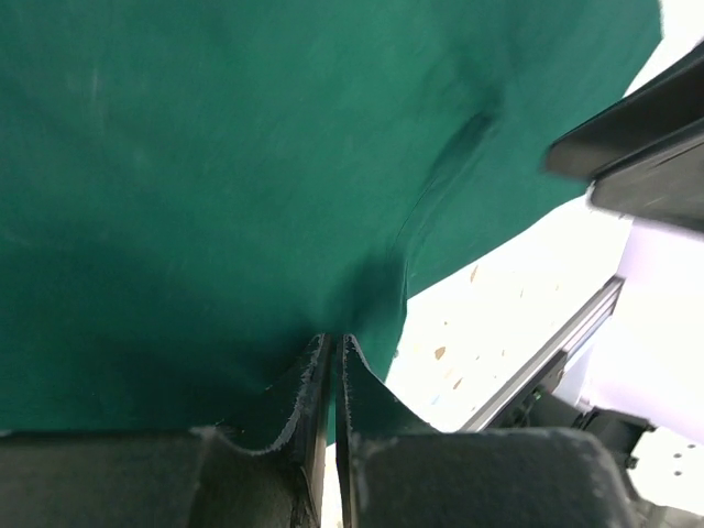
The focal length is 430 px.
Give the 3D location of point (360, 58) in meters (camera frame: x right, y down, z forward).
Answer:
(0.000, -0.071, 0.145)

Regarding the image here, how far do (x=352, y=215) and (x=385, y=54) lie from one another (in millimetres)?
58

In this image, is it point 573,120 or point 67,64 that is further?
point 573,120

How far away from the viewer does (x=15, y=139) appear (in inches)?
3.47

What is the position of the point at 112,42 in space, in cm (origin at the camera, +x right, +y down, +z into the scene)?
(-5.5, -5.0, 9.5)

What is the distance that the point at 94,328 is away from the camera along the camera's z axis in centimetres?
11.1

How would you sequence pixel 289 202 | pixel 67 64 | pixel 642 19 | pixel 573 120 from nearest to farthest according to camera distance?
pixel 67 64
pixel 289 202
pixel 573 120
pixel 642 19

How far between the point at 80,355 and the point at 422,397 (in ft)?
0.943

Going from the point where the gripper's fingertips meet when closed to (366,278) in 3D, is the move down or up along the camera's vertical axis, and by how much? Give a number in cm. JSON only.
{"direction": "up", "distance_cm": 2.0}

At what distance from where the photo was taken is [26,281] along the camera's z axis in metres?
0.097

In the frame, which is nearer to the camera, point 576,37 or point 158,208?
point 158,208

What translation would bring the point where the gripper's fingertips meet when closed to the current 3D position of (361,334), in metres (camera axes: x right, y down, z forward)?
(0.009, 0.004, 0.034)

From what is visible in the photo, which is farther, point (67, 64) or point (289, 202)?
point (289, 202)

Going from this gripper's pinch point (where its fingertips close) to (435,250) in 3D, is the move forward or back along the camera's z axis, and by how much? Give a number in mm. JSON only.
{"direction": "forward", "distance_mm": 79}

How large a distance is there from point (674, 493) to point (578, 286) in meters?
0.239

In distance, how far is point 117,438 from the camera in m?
0.033

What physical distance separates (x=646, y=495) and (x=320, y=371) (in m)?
0.479

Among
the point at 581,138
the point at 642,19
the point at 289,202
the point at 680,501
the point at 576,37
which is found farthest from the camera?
the point at 680,501

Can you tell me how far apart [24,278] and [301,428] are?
0.244 ft

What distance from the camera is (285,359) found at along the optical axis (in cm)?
16.3

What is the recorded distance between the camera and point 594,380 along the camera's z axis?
818 millimetres

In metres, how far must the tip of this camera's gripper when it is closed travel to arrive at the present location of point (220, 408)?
0.047

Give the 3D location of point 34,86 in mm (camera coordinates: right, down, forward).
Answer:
(-67, -37, 88)

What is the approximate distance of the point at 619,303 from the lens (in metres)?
0.718

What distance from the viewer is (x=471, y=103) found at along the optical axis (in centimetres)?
20.3

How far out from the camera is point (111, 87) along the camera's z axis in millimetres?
97

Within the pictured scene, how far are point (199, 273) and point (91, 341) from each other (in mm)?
33
